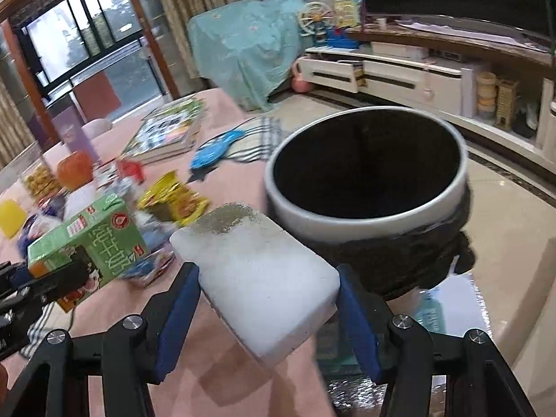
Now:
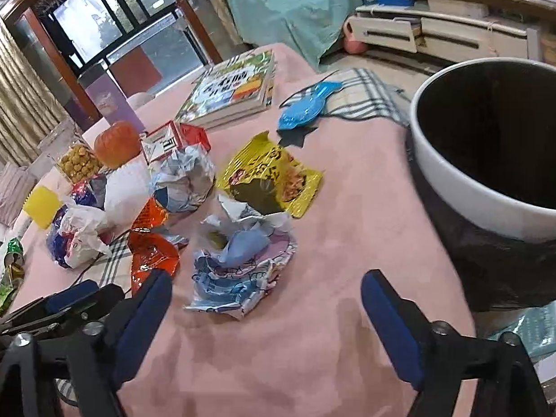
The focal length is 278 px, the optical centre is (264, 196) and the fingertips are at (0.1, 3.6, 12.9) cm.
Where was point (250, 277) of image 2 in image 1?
[148, 260]
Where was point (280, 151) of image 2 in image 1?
[178, 185]
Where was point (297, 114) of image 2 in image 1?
[204, 157]
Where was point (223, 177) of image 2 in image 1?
[142, 200]
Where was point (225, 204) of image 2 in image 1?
[137, 216]
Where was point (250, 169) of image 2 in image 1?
[159, 195]
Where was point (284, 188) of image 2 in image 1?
[179, 209]
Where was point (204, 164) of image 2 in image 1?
[134, 192]
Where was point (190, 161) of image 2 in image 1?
[124, 189]
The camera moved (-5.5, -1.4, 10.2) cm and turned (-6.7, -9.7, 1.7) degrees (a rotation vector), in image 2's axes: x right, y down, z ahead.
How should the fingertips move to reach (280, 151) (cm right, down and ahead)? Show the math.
Match in image 1: (178, 185)
Lens distortion: too large to triangulate
Depth by eye ≈ 19.5 cm
Right of the camera = (x − centre x) × depth / focal length = (280 − 264) × 19.5 / 278 = 1.1 cm
Down from the camera = (y − centre y) × depth / focal length = (151 − 196) × 19.5 / 278 = -3.2 cm
Offset = (right, down, depth) − fingertips = (1.1, -3.2, 19.5) − (0.1, 3.6, 12.9) = (1.0, -6.8, 6.6) cm
Between the fingers? no
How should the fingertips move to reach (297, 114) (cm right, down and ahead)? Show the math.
Match in image 1: (204, 157)
Lens distortion: too large to triangulate
Depth by eye ≈ 27.3 cm
Right of the camera ≈ 3.4 cm
Down from the camera ≈ -8.4 cm
Offset = (right, down, depth) − fingertips = (3.4, -8.4, 27.3) − (0.1, 3.6, 12.9) = (3.3, -12.0, 14.4) cm
Between the fingers? no
